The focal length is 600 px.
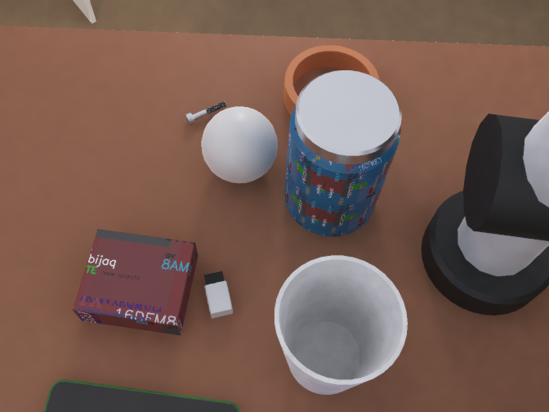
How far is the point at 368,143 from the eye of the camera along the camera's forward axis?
41.3cm

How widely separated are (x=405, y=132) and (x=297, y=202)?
15.1 centimetres

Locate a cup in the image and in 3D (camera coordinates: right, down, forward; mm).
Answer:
(339, 323), at (52, 94, 481)

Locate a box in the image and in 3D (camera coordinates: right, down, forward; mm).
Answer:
(137, 282), at (-107, 60, 469)

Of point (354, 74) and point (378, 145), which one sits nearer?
point (378, 145)

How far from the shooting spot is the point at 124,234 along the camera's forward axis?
488 mm

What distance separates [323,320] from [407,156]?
18.2 centimetres

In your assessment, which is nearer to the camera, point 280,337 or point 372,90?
point 280,337

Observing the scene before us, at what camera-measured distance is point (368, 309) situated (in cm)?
43.6

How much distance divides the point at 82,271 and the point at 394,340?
264 mm

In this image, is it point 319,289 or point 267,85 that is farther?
point 267,85

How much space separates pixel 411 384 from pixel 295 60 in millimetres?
316

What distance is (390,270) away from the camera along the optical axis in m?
0.510

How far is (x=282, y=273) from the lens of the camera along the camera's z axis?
19.92 inches

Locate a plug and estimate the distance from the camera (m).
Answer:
(217, 295), 0.482 m

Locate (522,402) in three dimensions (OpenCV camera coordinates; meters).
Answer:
(0.190, 0.150, 0.462)

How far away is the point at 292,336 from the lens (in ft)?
1.529

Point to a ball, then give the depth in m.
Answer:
(239, 145), 0.492 m

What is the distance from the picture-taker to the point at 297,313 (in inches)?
17.64

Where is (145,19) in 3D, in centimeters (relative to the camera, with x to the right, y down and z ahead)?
(-35.6, -51.3, 164.6)

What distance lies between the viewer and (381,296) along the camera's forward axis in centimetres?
41.2
